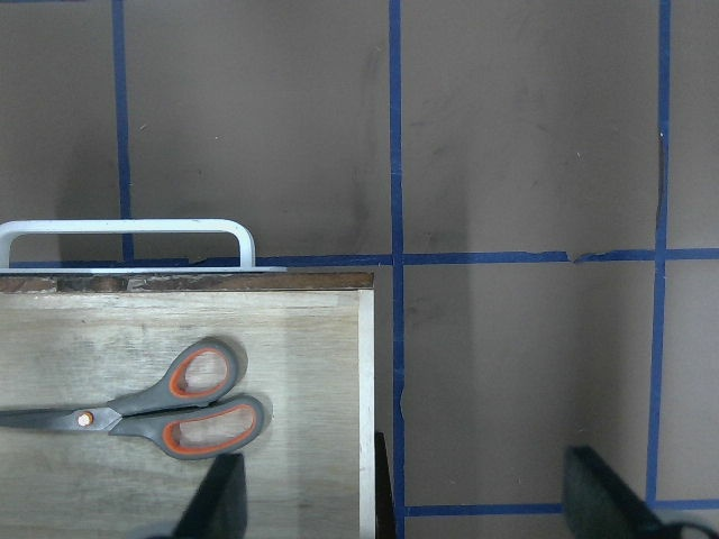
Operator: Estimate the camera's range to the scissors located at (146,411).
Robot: 359 mm
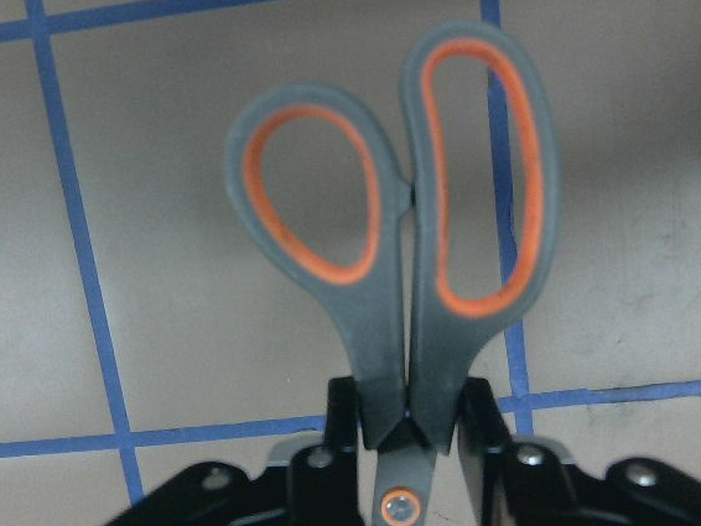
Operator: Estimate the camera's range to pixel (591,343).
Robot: 323 mm
